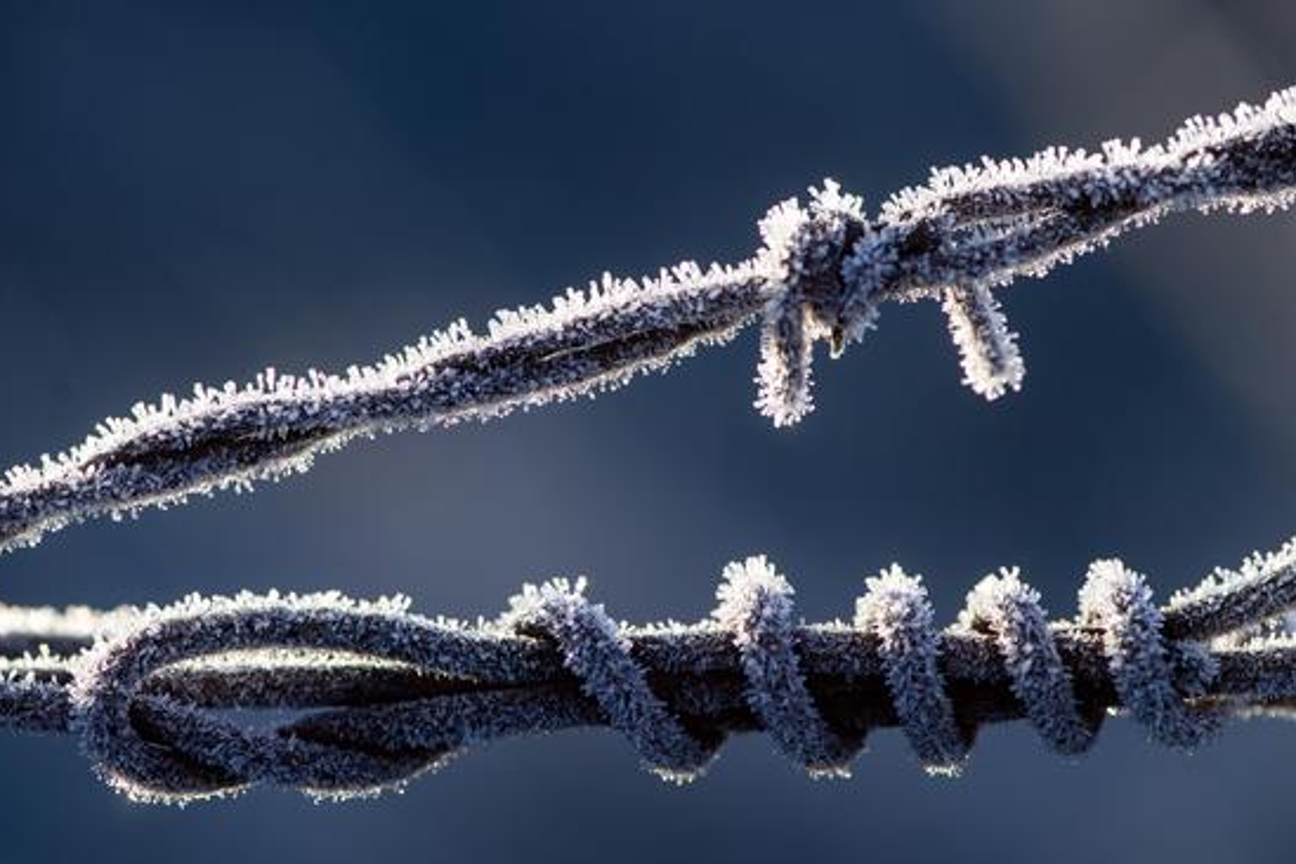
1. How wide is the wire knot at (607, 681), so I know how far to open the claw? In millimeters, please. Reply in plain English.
A grasp on the wire knot at (607, 681) requires a jaw opening of about 17 millimeters.
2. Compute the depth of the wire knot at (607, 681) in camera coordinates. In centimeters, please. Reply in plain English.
The camera sees the wire knot at (607, 681) at a depth of 21.6 centimeters.
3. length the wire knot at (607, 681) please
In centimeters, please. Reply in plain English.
Lengthwise, the wire knot at (607, 681) comes in at around 9.5 centimeters.
